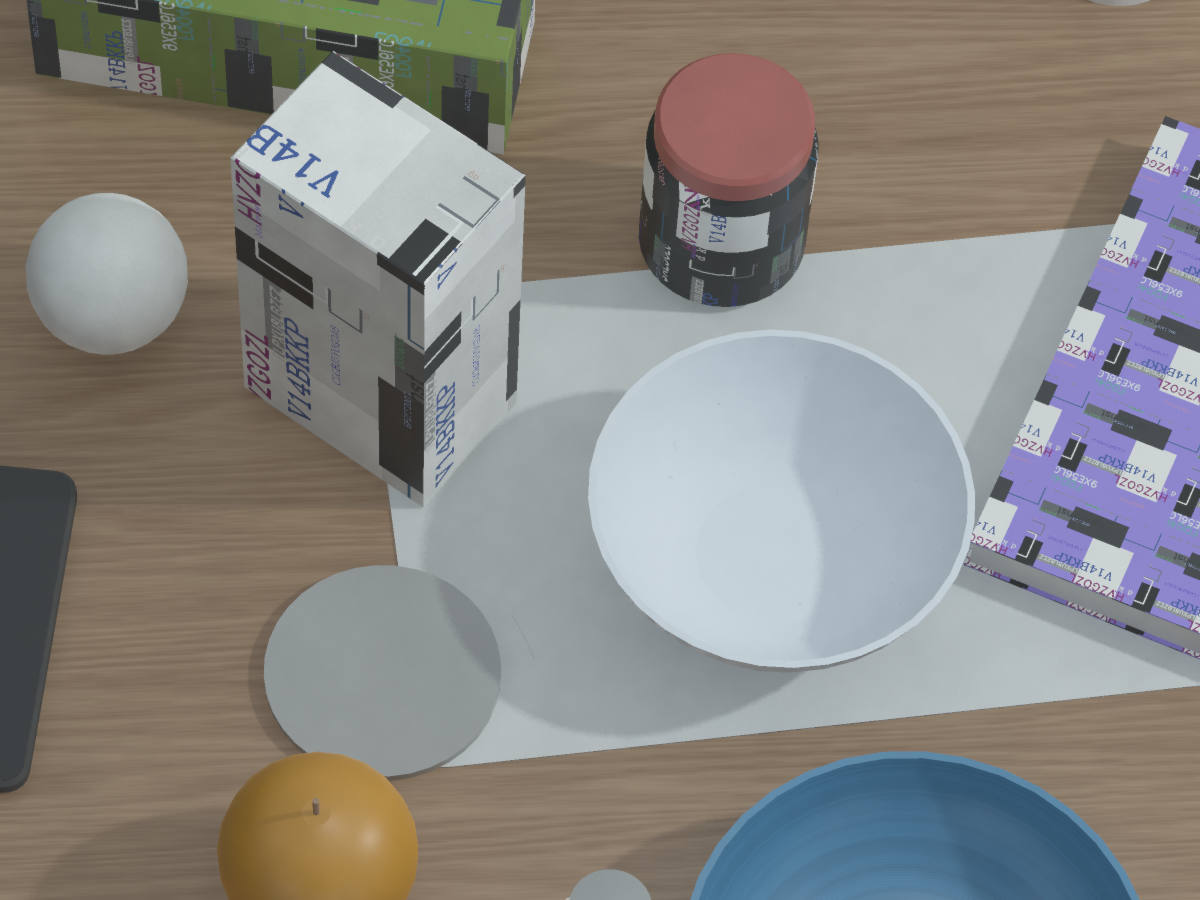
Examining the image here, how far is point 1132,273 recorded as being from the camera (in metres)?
1.910

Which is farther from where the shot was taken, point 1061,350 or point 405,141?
point 1061,350

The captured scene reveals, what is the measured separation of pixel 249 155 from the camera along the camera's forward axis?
1.740 metres

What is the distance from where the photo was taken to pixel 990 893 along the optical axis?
1778mm

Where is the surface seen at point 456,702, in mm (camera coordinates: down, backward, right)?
(101, -1816, -57)

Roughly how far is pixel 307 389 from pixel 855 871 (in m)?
0.299

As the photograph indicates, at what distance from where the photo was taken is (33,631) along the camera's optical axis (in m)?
1.821

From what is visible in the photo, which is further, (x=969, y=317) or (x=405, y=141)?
(x=969, y=317)

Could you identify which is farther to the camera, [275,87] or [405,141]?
[275,87]

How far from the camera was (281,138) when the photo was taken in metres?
1.745

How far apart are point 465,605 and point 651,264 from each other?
0.583 feet

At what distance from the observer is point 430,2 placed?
1.906 m

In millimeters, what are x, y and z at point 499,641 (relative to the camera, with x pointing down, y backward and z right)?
(77, -1835, -41)

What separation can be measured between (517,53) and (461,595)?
0.811 feet

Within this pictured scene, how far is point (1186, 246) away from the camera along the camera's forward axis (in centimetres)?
191.7

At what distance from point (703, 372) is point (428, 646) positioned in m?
0.159

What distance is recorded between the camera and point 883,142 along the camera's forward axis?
1964mm
